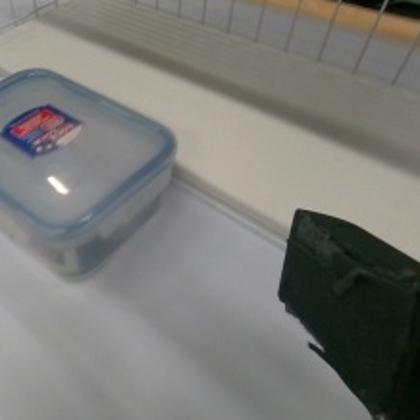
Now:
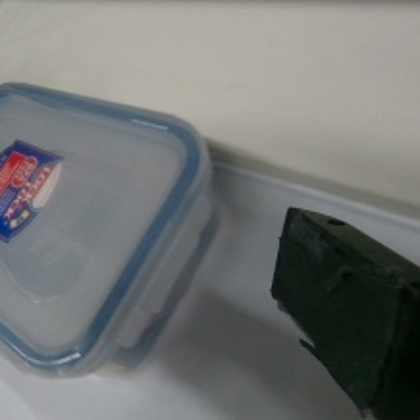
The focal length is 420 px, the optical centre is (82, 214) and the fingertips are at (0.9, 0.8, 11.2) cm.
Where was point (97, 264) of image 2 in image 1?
[93, 185]
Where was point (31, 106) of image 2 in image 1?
[61, 89]
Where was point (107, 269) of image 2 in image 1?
[102, 188]
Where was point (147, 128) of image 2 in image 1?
[143, 126]
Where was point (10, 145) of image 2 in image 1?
[43, 105]
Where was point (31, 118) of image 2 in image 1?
[61, 95]
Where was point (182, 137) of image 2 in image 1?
[164, 136]
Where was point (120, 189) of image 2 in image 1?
[118, 151]
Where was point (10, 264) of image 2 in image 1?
[31, 171]
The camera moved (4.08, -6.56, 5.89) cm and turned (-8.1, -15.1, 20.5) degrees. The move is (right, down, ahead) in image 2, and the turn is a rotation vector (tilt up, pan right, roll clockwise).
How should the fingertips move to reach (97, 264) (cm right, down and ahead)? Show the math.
In image 1: (93, 185)
Lens distortion: small
With the camera's turn undone = (93, 185) rotated by (8.1, 15.1, -20.5) degrees = (184, 100)
Parallax in y = 100 − 264 = -164 px
Pixels from centre = 100 − 214 = -114 px
Depth = (focal length × move down − pixels from centre × move ahead) ÷ parallax = (420 × (-6.56) − (-114) × 5.89) ÷ (-164) = (-2755.2 − (-671.46)) ÷ (-164) = -2083.74 ÷ (-164) = 12.7 cm
Right of the camera = (x − centre x) × depth ÷ focal length = (97 − 82) × 12.7 ÷ 420 = 0.5 cm
Down from the camera = (y − centre y) × depth ÷ focal length = (264 − 214) × 12.7 ÷ 420 = 1.5 cm
Offset = (right, down, depth) − fingertips = (0.5, 1.5, 12.7) − (0.9, 0.8, 11.2) = (-0.4, 0.7, 1.5) cm
If I closed now, would that point be between the fingertips? maybe
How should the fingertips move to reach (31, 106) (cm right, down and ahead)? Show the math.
In image 1: (61, 89)
Lens distortion: small
With the camera's turn undone = (61, 89) rotated by (8.1, 15.1, -20.5) degrees = (116, 17)
Parallax in y = 17 − 106 = -89 px
Pixels from centre = 17 − 214 = -197 px
Depth = (focal length × move down − pixels from centre × move ahead) ÷ parallax = (420 × (-6.56) − (-197) × 5.89) ÷ (-89) = (-2755.2 − (-1160.33)) ÷ (-89) = -1594.87 ÷ (-89) = 17.9 cm
Right of the camera = (x − centre x) × depth ÷ focal length = (31 − 82) × 17.9 ÷ 420 = -2.2 cm
Down from the camera = (y − centre y) × depth ÷ focal length = (106 − 214) × 17.9 ÷ 420 = -4.6 cm
Offset = (right, down, depth) − fingertips = (-2.2, -4.6, 17.9) − (0.9, 0.8, 11.2) = (-3.1, -5.4, 6.7) cm
If I closed now, would that point be between the fingertips? no
